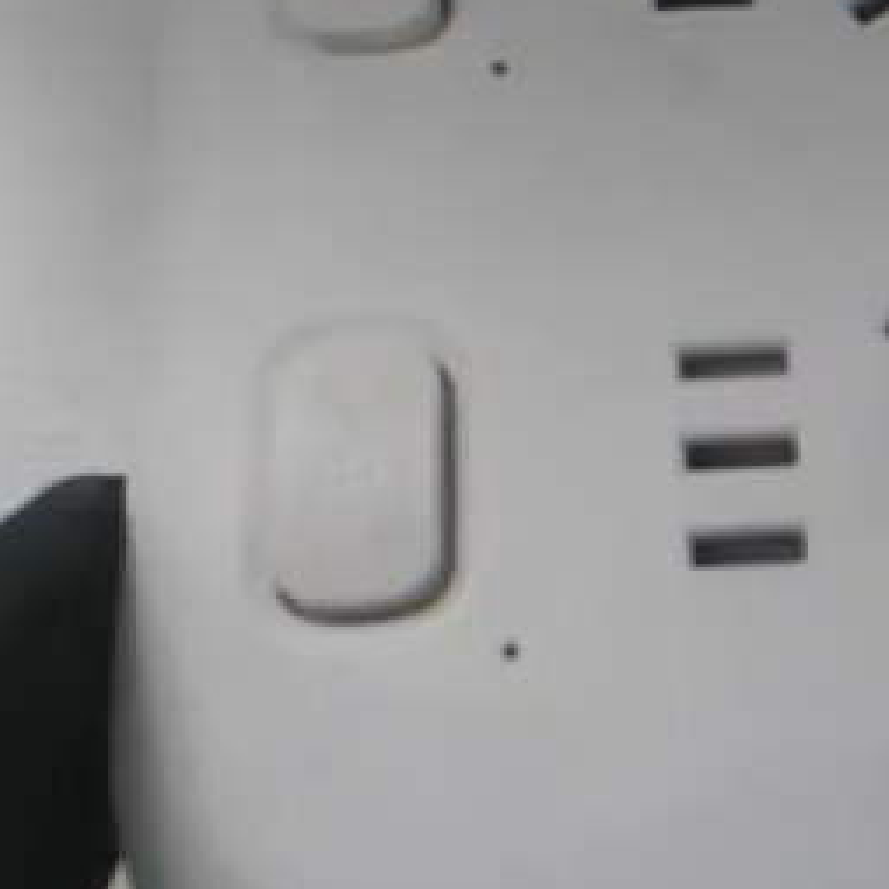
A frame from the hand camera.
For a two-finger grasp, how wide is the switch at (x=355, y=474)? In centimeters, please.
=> 1.2 centimeters
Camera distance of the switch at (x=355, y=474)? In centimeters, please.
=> 10.7 centimeters
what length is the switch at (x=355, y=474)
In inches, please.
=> 0.7 inches
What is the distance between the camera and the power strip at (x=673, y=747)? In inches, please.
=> 3.9 inches
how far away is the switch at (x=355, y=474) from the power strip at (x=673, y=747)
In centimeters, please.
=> 2.6 centimeters
